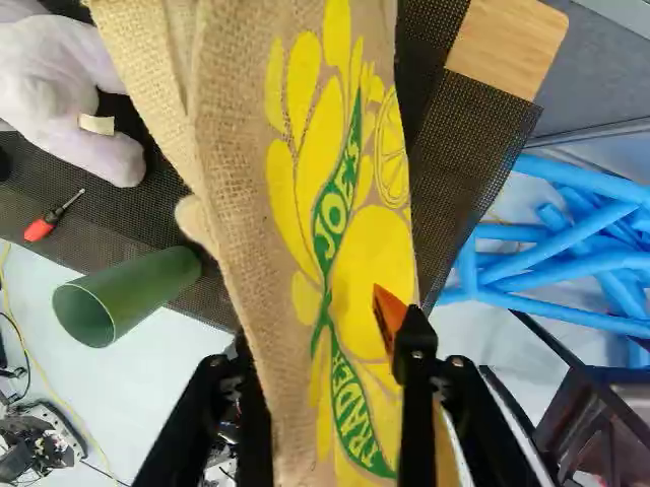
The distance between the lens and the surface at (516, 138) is 0.311 metres.
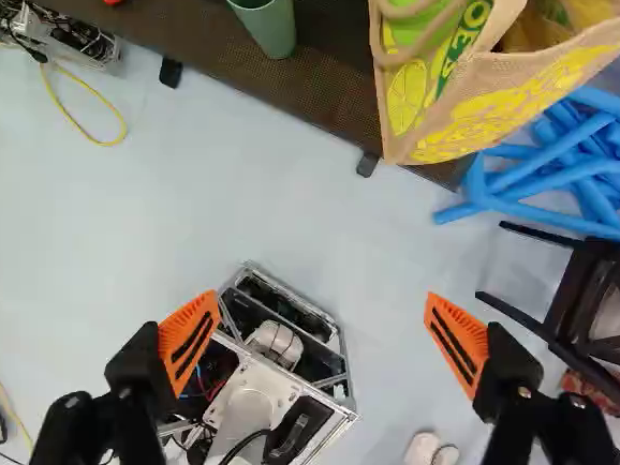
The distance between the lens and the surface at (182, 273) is 1.266 metres.
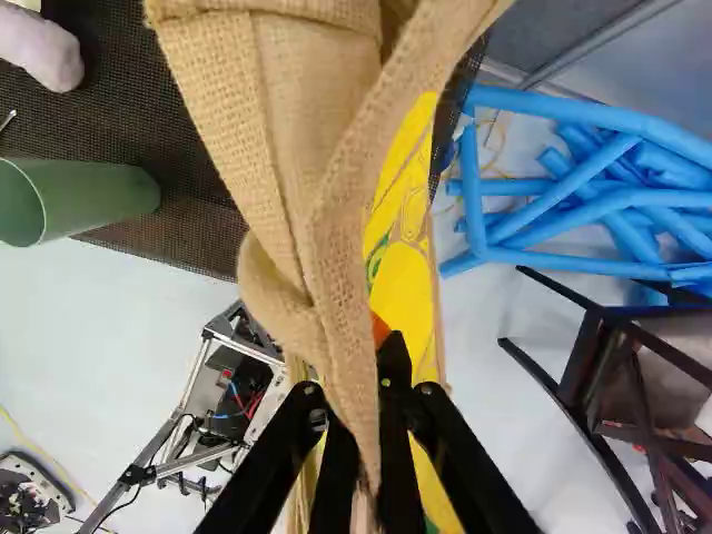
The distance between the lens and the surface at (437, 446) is 0.112 metres.
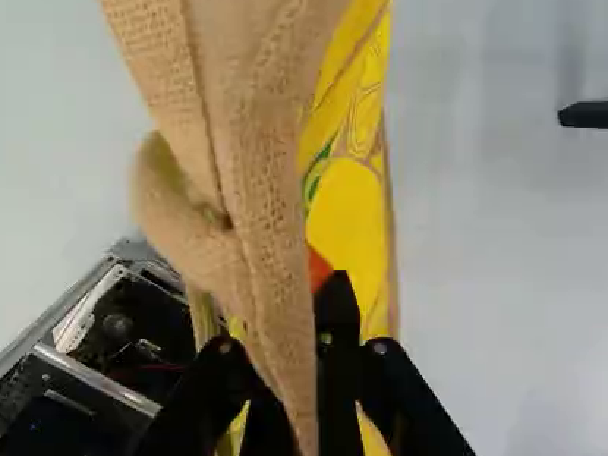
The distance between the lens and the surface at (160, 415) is 0.107 metres.
